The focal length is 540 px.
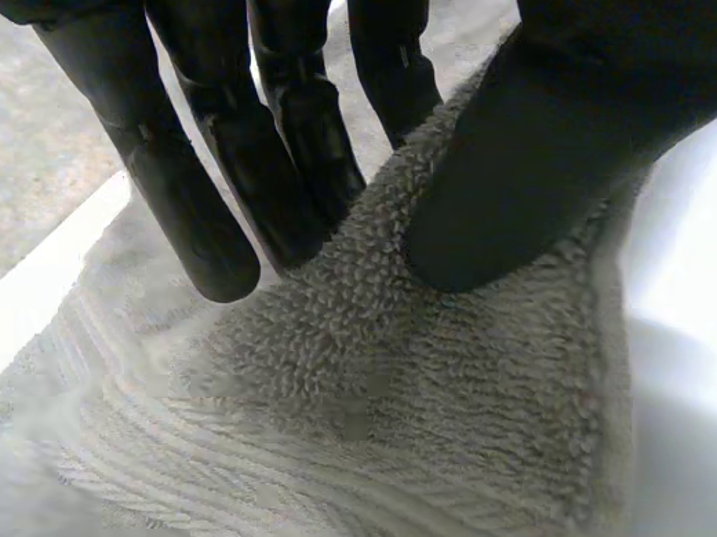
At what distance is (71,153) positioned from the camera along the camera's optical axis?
60.7 cm

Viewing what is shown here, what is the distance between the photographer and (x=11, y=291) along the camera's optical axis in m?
0.538

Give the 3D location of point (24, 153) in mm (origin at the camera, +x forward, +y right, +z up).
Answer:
(582, -355, 122)

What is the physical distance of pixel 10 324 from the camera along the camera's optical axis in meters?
0.478

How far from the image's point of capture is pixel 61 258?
0.530m

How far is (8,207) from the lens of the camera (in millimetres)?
582

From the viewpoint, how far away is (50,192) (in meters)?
0.602

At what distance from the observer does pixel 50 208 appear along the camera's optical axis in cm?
60.4

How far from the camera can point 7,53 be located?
561 millimetres

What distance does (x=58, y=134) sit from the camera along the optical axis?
598mm
